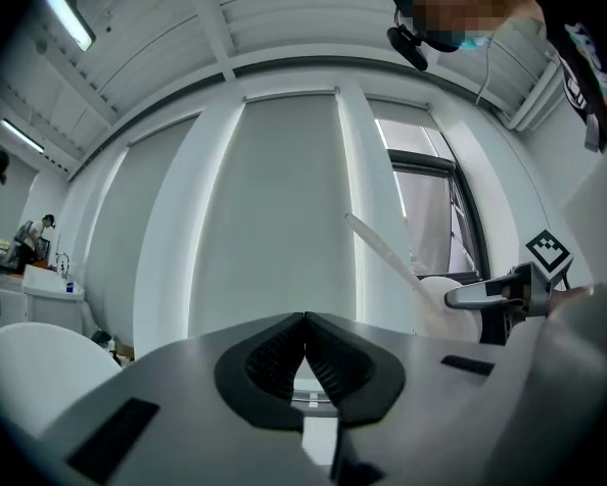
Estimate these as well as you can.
Pixel column 317, row 213 appears at a camera distance of 0.748m.
Of the pair pixel column 269, row 213 and pixel column 416, row 237, the one farther out is pixel column 416, row 237.
Along the camera's viewing axis, pixel column 218, row 321 is 0.640m out.
The distance from the camera to pixel column 306, row 197 is 0.777m.
The distance from the camera to pixel column 189, row 266 comes out to 0.673m.
Measured point to point, pixel column 269, row 213 and pixel column 189, row 266 are 0.492m apart.
The straight-line distance between pixel column 306, row 197 and pixel column 317, row 213 is 0.111m.
